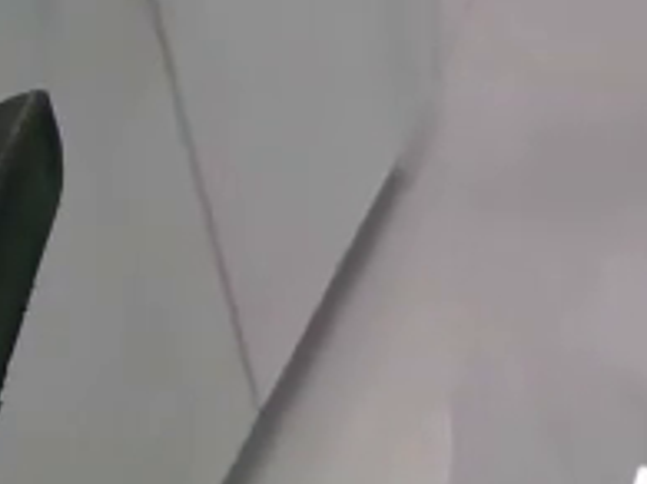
From the camera, the surface at [446, 386] is more distant than the surface at [117, 74] by 0.376 meters.
Seen from the camera, the surface at [578, 246] lies at a depth of 0.982 meters.
From the look of it, the surface at [174, 326] is 0.664 meters from the camera.
The z-distance from the camera to the surface at [237, 276] is 0.728 meters.
